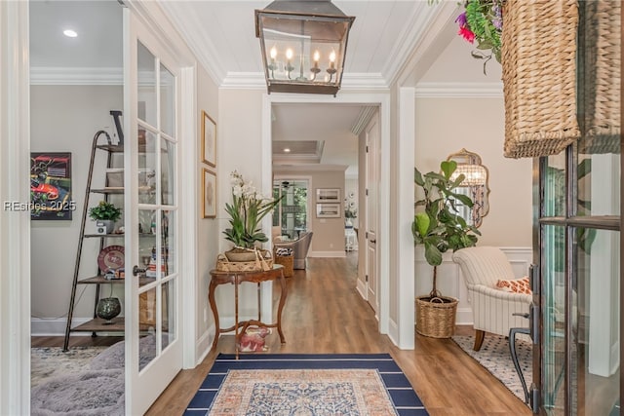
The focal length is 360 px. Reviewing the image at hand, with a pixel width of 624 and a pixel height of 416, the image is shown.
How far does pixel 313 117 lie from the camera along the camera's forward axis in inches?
196

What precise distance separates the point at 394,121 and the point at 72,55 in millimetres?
2996

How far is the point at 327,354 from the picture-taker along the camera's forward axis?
3111 mm

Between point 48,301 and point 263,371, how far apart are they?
2.44 m

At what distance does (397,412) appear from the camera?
220 centimetres

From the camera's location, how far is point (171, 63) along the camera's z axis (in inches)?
102

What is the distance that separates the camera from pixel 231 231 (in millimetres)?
3342

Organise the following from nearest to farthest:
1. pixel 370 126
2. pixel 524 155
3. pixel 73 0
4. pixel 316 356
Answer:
pixel 524 155, pixel 73 0, pixel 316 356, pixel 370 126

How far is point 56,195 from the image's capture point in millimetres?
3648

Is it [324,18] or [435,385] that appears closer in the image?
[324,18]

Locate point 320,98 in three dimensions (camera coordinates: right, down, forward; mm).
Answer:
(83, -1093, 3646)

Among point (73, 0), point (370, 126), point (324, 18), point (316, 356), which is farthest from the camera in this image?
point (370, 126)

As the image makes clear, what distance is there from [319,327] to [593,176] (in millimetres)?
3435

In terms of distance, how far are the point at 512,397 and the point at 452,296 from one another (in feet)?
5.65

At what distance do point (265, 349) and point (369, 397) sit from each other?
1147 millimetres

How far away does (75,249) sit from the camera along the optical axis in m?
3.64

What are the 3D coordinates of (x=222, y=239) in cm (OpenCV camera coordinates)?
(-90, 32, 369)

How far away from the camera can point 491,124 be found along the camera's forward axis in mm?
4121

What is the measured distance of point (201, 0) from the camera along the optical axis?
94.4 inches

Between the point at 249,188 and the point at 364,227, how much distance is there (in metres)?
2.74

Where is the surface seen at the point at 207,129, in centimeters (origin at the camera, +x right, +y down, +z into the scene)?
(-92, -69, 320)

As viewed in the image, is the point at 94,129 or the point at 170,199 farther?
the point at 94,129

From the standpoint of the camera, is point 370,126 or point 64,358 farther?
point 370,126
